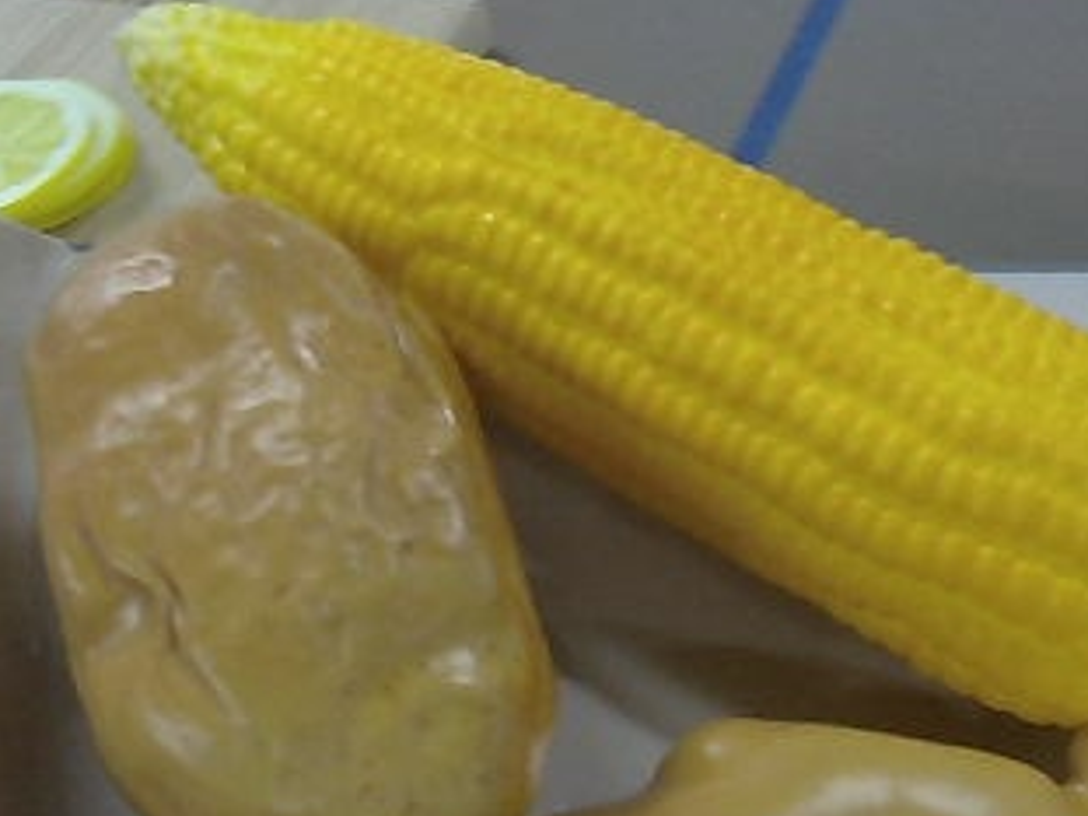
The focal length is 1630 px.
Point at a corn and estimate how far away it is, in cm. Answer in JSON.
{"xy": [893, 436], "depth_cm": 19.7}
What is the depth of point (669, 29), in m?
0.484
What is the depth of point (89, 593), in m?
0.170
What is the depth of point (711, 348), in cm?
21.0
